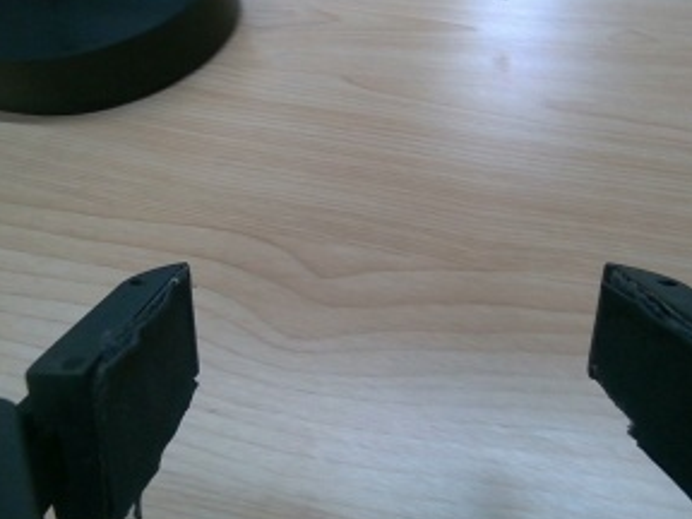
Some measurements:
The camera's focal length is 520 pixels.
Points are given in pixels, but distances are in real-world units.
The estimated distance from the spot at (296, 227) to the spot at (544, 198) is 9.5 centimetres.
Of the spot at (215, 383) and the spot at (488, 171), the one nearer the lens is the spot at (215, 383).
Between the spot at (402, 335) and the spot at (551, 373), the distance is 4.7 centimetres.
